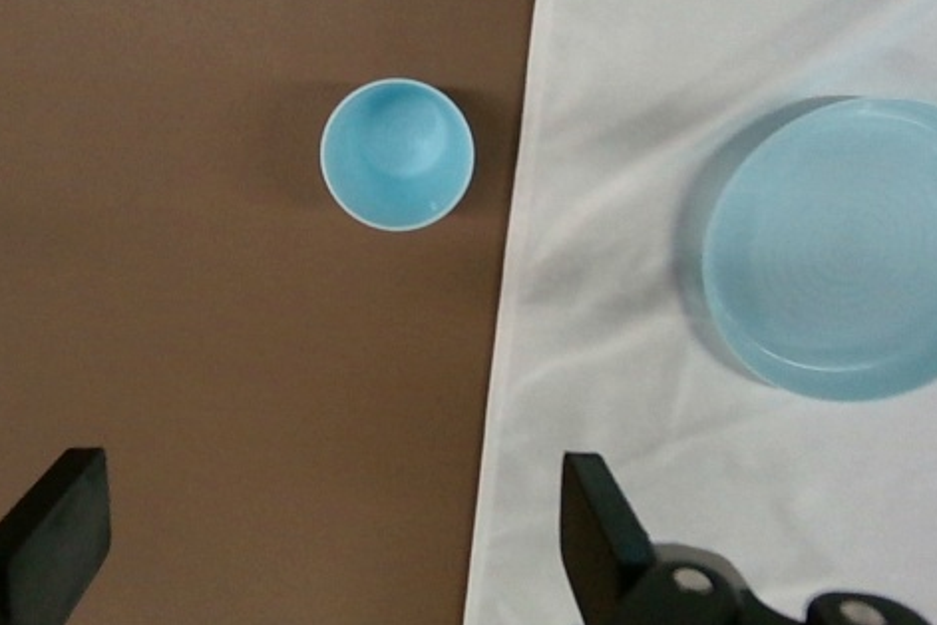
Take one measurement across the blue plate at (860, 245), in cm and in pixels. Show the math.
True size ≈ 18.9 cm
Opposite edges: (845, 96), (845, 401)
Size in pixels = 401 − 96 = 305 px
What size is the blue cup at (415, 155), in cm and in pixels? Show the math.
True size ≈ 8.4 cm
Opposite edges: (321, 155), (474, 155)
Size in pixels = 474 − 321 = 153 px
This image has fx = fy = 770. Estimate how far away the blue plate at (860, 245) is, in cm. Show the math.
Distance from the camera = focal length × true size / size in pixels = 770 × 18.9 / 305 = 47.7 cm
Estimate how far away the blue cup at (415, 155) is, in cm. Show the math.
Distance from the camera = focal length × true size / size in pixels = 770 × 8.4 / 153 = 42.3 cm
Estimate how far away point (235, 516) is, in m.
0.532
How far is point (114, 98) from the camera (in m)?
0.474
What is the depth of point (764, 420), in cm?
49.2
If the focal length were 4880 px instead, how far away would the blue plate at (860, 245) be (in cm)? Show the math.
Distance from the camera = focal length × true size / size in pixels = 4880 × 18.9 / 305 = 302.4 cm
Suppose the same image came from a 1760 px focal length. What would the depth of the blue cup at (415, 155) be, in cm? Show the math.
Distance from the camera = focal length × true size / size in pixels = 1760 × 8.4 / 153 = 96.6 cm
